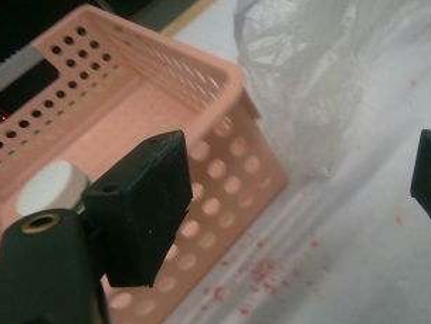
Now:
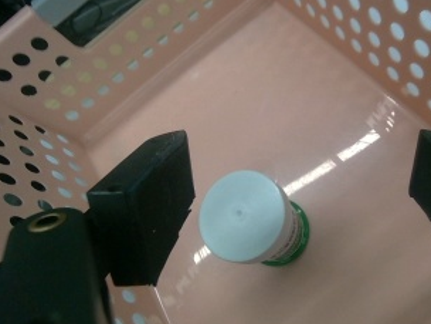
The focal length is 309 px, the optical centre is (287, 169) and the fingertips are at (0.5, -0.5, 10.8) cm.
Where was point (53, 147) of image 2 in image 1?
out of view
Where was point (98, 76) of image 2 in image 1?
[9, 143]
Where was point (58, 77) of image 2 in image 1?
out of view
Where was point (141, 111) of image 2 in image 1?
[46, 168]
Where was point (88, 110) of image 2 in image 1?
[1, 171]
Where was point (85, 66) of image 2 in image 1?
out of view
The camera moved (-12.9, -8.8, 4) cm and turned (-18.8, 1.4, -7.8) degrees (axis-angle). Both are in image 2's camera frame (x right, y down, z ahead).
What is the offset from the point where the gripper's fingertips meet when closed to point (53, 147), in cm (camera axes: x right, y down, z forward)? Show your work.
Same point in image 1: out of view, so can't triangulate
Estimated depth ≈ 20.9 cm
Right of the camera ≈ -16.0 cm
Down from the camera ≈ -1.6 cm
From the fingertips = (right, down, depth) - fingertips = (-16.0, -1.6, 20.9) - (0.5, -0.5, 10.8) = (-16.5, -1.1, 10.1) cm
Between the fingers? no
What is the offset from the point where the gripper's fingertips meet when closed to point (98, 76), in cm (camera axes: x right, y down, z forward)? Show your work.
Same point in image 1: (9, 143)
Lens distortion: small
Corrected for the turn = (9, 143) rotated by (18.8, -1.4, 7.8) degrees = (-23, -13)
Parallax in x = -23 - 98 = -121 px
Pixels from centre = -23 - 287 = -310 px
Depth = (focal length * move right - pixels from centre * move ahead) / parallax = (309 * (-12.9) - (-310) * 4) / (-121) = (-3986.1 - (-1240)) / (-121) = -2746.1 / (-121) = 22.7 cm
Right of the camera ≈ -14.0 cm
Down from the camera ≈ -7.0 cm
From the fingertips = (right, down, depth) - fingertips = (-14.0, -7.0, 22.7) - (0.5, -0.5, 10.8) = (-14.5, -6.5, 11.9) cm
Between the fingers? no
